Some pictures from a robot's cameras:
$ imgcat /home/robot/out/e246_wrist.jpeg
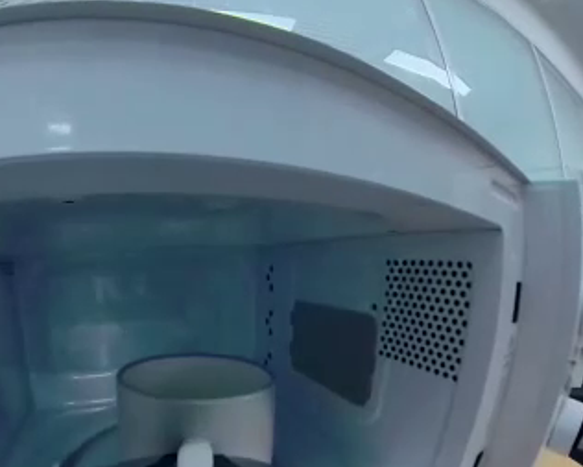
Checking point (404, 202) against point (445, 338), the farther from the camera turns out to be point (445, 338).
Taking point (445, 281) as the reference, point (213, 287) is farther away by 14.8 cm.
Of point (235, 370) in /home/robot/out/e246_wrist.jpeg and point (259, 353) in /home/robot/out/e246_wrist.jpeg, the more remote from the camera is point (259, 353) in /home/robot/out/e246_wrist.jpeg.
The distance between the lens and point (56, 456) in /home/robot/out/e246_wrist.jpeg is 11.4 cm.
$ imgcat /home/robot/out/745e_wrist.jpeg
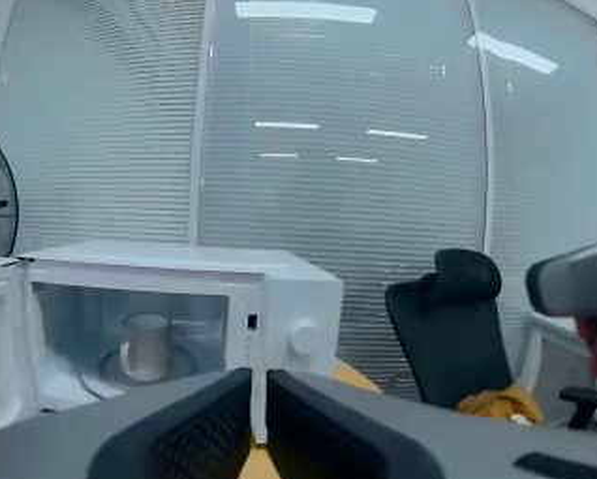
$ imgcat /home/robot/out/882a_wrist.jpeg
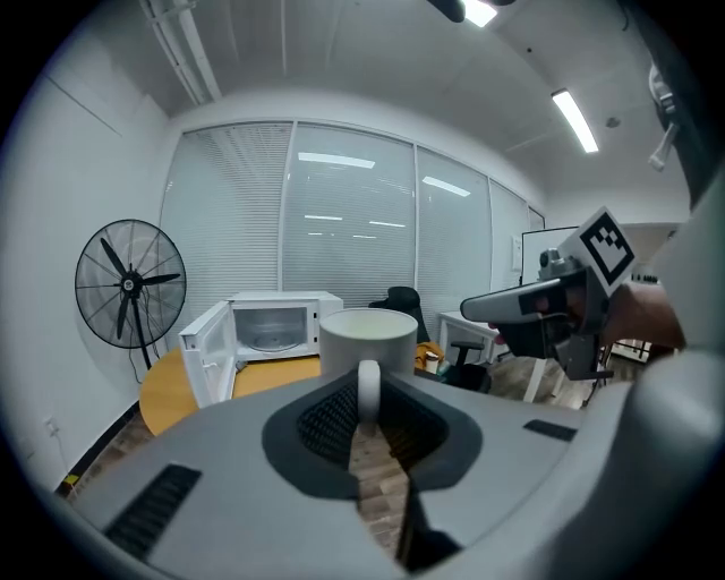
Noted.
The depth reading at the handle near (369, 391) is 9.6 cm.
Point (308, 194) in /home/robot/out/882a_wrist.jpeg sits 114.3 cm from the camera.
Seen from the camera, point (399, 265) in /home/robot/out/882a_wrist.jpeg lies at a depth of 141.2 cm.
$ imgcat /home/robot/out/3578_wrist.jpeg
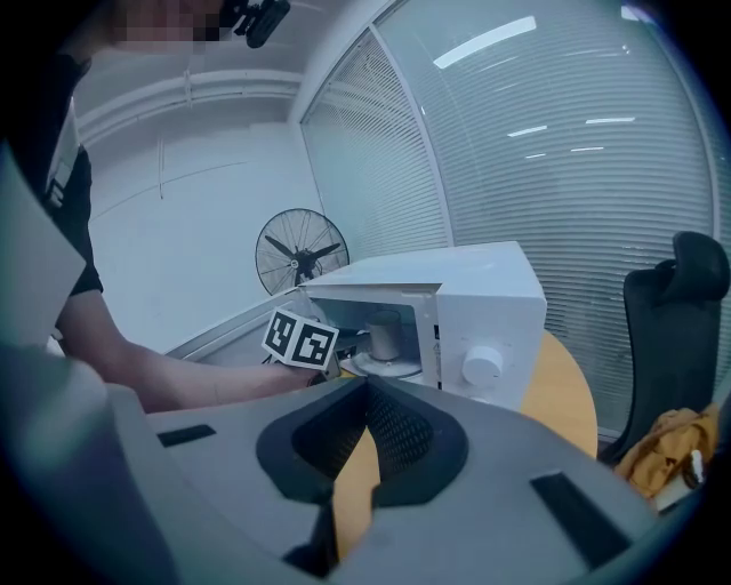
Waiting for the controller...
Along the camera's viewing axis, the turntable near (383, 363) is 37.7 cm out.
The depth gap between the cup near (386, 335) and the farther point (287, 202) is 103.2 cm.
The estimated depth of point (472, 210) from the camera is 59.5 cm.
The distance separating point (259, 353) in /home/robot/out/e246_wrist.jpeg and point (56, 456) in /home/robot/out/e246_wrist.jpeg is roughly 24.9 cm.
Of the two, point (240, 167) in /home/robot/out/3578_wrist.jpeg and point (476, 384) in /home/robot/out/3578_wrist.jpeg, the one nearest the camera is point (476, 384) in /home/robot/out/3578_wrist.jpeg.
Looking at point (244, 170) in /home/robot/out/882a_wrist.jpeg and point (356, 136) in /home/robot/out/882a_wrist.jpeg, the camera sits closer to point (244, 170) in /home/robot/out/882a_wrist.jpeg.
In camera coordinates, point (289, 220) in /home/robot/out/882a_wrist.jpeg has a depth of 112.7 cm.
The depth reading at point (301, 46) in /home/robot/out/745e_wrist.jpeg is 91.5 cm.
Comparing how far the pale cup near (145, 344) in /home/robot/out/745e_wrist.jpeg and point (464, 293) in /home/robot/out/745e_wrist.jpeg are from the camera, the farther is point (464, 293) in /home/robot/out/745e_wrist.jpeg.
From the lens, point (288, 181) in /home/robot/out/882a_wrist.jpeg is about 108.6 cm away.
